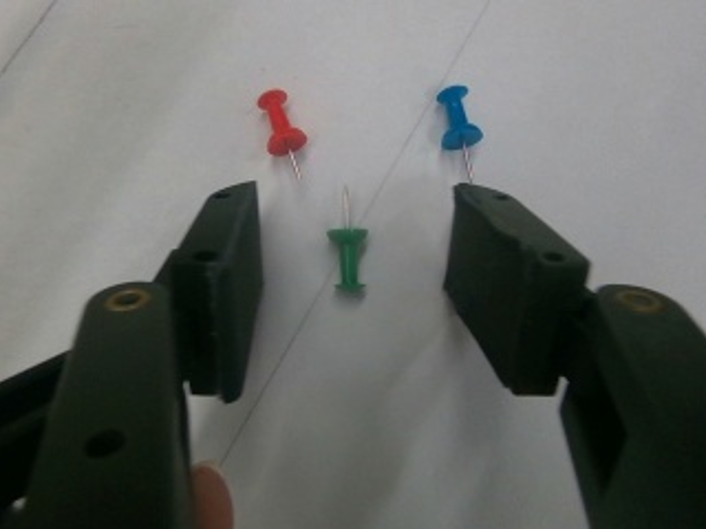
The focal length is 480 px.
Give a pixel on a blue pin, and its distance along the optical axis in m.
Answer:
[457,120], 0.114 m

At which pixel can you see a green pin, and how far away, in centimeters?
[347, 256], 10.8 centimeters

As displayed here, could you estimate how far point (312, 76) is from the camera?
0.382 feet

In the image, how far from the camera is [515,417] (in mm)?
109

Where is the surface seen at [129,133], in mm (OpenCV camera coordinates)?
(-53, -31, 110)

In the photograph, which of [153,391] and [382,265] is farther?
[382,265]

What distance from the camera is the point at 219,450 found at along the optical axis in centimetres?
10.2

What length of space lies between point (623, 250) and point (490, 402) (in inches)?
1.91

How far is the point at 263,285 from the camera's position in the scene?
0.352 ft

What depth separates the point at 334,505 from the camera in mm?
102

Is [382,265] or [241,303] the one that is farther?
[382,265]

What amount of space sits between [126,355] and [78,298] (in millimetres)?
57

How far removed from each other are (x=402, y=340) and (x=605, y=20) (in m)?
0.098

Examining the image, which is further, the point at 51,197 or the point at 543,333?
the point at 51,197

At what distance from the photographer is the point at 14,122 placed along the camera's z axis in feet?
0.355

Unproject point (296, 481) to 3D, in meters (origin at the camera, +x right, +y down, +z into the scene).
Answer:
(-0.012, 0.047, 0.102)

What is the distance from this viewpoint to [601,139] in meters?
0.121

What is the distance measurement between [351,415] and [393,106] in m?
0.073

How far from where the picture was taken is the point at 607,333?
68mm

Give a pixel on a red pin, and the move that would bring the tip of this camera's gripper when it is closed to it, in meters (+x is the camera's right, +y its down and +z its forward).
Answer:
[281,124], offset (-0.015, -0.028, 0.001)
